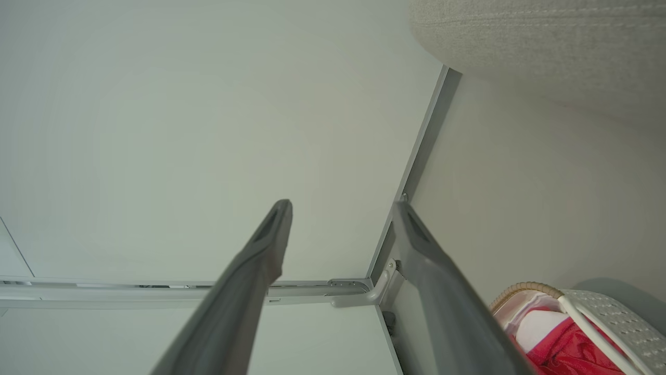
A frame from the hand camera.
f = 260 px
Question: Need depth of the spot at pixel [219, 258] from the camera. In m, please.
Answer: The distance from the camera to the spot at pixel [219, 258] is 0.873 m.

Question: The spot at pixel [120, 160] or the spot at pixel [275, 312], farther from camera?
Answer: Given the spot at pixel [120, 160] and the spot at pixel [275, 312], the farther one from the lens is the spot at pixel [275, 312].

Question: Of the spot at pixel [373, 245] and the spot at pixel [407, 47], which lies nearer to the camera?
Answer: Between the spot at pixel [373, 245] and the spot at pixel [407, 47], the one that comes first in depth is the spot at pixel [407, 47].

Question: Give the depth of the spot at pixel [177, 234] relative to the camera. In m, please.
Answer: The picture puts the spot at pixel [177, 234] at a depth of 0.792 m.

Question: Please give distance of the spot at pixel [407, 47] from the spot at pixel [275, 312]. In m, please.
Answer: The Euclidean distance from the spot at pixel [407, 47] to the spot at pixel [275, 312] measures 0.863 m.

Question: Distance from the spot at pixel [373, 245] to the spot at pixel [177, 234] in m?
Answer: The actual distance between the spot at pixel [177, 234] and the spot at pixel [373, 245] is close to 0.666 m.

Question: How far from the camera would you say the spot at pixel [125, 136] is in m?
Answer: The distance from the camera to the spot at pixel [125, 136] is 0.618 m.

